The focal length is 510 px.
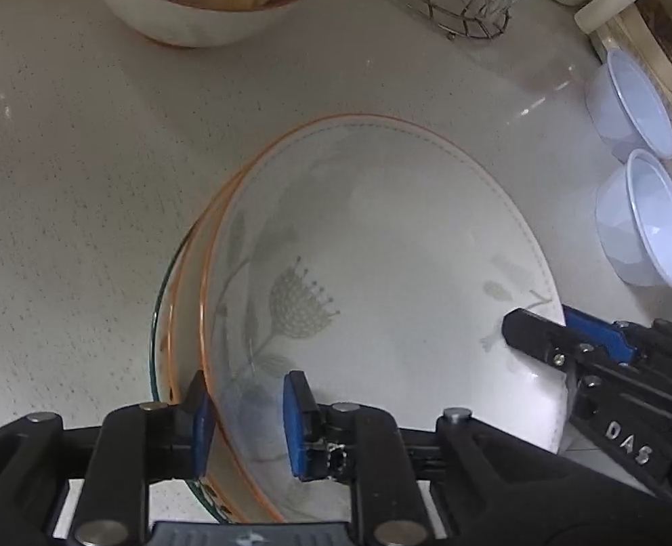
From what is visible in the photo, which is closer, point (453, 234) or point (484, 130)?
point (453, 234)

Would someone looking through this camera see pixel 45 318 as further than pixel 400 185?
No

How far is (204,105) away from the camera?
24.3 cm

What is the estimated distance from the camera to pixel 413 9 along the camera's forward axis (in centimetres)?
34.3

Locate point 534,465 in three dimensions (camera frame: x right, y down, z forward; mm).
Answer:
(37, 34, 83)

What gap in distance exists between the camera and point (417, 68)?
1.065 ft

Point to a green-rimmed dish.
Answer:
(161, 342)

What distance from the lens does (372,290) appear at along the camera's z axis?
0.23 meters

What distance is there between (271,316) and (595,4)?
47.1 centimetres

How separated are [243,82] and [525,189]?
20.9cm

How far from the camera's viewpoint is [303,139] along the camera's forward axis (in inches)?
7.34

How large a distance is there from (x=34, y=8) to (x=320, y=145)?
0.586ft

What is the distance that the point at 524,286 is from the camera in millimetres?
236

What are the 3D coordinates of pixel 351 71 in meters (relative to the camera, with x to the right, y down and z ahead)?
(0.013, -0.123, 0.295)

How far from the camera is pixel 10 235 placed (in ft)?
0.60

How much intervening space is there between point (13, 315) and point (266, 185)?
0.384 feet

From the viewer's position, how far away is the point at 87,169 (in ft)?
0.68
